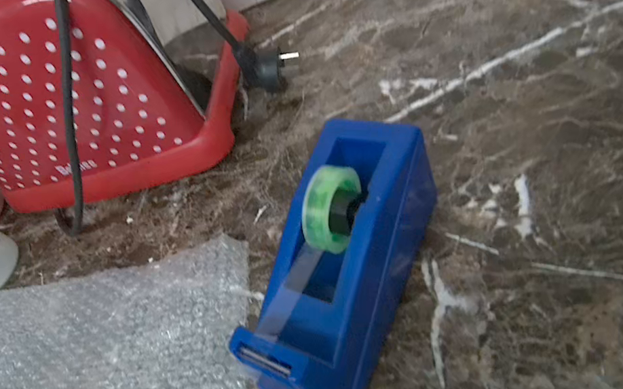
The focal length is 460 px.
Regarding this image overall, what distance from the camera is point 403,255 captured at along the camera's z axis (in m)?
0.273

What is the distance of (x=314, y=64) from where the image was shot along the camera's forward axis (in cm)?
42.9

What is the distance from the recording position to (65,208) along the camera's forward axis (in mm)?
441

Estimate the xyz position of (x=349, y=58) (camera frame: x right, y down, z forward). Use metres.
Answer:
(0.029, -0.109, 0.416)

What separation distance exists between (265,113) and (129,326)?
0.207 metres

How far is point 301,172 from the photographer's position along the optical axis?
0.363m

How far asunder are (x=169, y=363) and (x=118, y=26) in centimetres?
21.8

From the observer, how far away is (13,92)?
317 mm

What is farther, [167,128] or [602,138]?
[167,128]

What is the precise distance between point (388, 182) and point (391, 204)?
0.011 metres

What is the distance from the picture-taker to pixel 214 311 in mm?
311

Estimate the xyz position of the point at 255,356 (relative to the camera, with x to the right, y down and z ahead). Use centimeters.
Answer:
(-2.8, 7.4, 21.7)

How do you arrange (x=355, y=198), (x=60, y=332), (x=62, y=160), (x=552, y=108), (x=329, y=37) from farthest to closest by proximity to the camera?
(x=329, y=37)
(x=62, y=160)
(x=60, y=332)
(x=552, y=108)
(x=355, y=198)

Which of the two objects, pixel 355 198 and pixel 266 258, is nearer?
pixel 355 198

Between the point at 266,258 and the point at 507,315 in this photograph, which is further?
the point at 266,258

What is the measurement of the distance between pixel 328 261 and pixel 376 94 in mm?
175

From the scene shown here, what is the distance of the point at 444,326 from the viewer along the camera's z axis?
26.5 centimetres

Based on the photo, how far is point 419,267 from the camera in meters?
0.289

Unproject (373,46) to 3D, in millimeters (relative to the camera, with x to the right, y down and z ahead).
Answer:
(48, -117, 414)

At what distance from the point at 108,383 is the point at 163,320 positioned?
60mm

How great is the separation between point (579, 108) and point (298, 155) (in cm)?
18.3

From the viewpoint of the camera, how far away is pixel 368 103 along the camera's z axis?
37.9cm

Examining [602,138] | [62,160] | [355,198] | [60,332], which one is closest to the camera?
[355,198]
